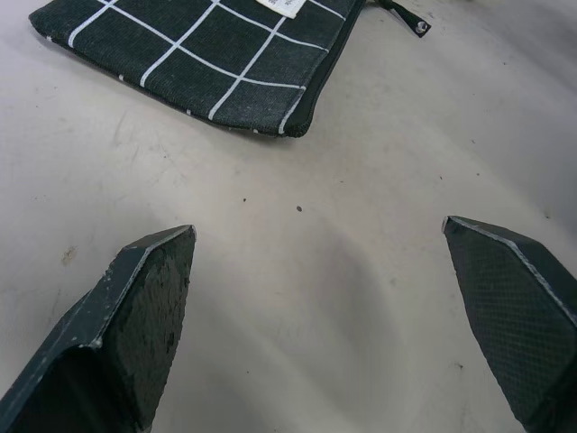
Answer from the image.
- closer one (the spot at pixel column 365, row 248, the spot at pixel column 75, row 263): The spot at pixel column 75, row 263.
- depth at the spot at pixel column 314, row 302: 127 mm.
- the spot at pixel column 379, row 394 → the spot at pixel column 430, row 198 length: 91 mm.
